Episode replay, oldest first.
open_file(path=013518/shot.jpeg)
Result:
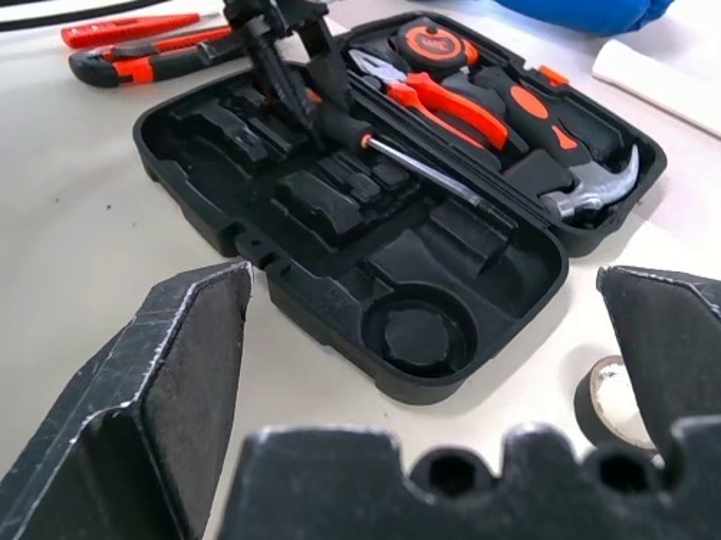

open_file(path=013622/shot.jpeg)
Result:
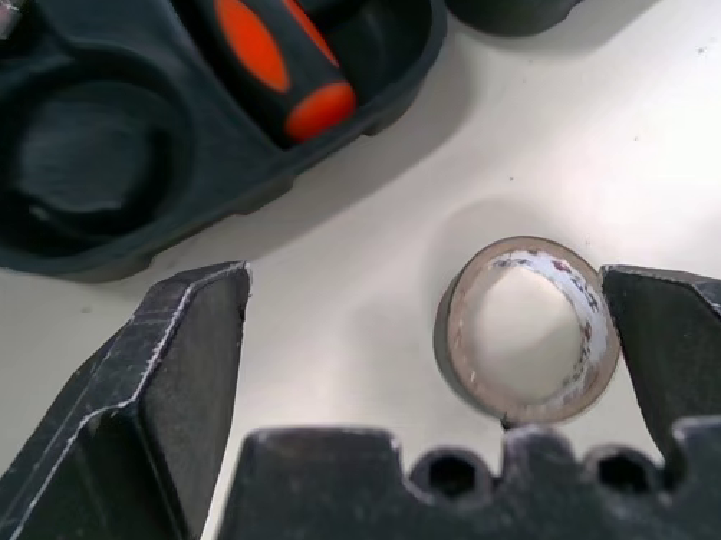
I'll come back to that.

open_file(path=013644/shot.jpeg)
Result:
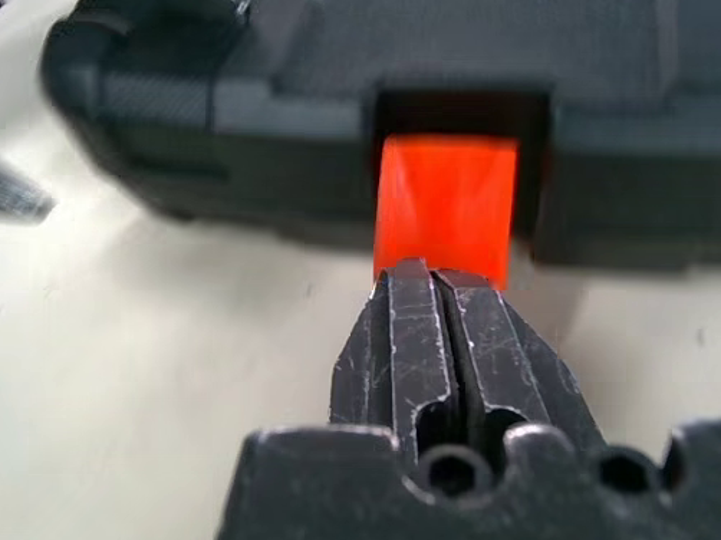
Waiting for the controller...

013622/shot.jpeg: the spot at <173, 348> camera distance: 0.068 metres.
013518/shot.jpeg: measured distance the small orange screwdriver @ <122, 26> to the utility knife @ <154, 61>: 0.053 metres.
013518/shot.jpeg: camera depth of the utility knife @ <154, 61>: 0.384 metres.
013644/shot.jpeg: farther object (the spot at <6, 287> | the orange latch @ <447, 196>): The spot at <6, 287>.
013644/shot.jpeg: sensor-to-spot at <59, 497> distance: 0.148 metres.
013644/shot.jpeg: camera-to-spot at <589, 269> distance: 0.142 metres.
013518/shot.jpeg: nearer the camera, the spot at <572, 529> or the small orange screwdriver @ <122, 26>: The spot at <572, 529>.
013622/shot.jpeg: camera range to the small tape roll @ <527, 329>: 0.157 metres.
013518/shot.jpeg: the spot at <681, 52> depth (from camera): 0.488 metres.
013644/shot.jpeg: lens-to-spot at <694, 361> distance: 0.130 metres.
